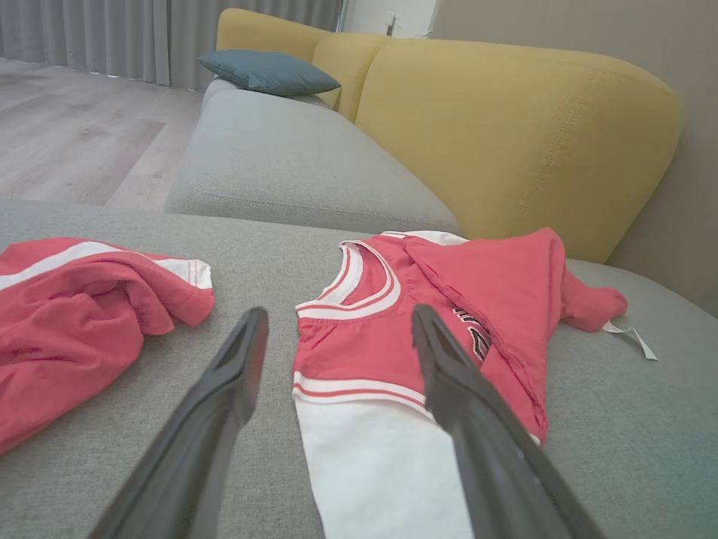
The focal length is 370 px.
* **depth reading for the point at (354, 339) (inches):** 10.5
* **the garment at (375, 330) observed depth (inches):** 11.1
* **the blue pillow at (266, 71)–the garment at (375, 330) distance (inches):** 61.6
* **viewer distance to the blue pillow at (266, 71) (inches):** 59.9
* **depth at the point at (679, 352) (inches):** 16.0
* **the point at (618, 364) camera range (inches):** 13.6
